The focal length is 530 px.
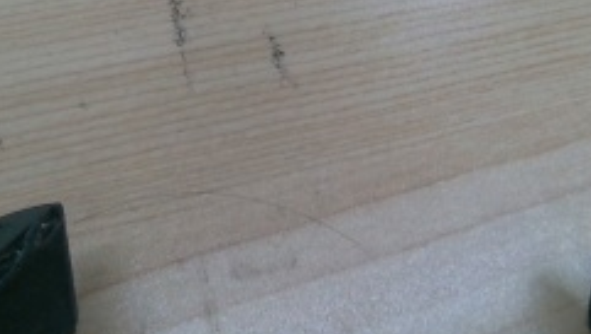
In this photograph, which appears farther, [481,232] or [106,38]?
[106,38]

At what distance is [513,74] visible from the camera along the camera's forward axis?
12.4 centimetres

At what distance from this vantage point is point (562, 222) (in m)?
0.106

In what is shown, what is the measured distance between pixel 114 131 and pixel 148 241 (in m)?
0.027

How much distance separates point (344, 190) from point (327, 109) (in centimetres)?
2.0

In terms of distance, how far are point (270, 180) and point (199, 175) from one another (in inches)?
0.58

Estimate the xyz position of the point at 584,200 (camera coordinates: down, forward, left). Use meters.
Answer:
(0.007, 0.109, -0.058)

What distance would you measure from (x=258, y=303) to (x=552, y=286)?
0.055 meters

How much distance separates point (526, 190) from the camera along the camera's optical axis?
0.359 feet

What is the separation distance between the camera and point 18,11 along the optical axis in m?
0.131

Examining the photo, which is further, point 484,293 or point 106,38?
point 106,38

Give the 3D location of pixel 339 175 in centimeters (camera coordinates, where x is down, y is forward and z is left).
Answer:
(0.2, 11.0, -0.9)

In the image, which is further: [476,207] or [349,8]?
[349,8]

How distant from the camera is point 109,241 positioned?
10.2 cm

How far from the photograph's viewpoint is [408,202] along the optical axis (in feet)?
0.353

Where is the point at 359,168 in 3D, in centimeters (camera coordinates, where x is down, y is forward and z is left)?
(0.0, 11.1, -1.3)

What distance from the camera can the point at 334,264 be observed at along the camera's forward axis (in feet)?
0.331

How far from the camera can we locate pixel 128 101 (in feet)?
0.387

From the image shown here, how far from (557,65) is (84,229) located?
0.110 metres

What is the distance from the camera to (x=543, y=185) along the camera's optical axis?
0.110 m

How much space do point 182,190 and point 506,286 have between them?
0.065 m
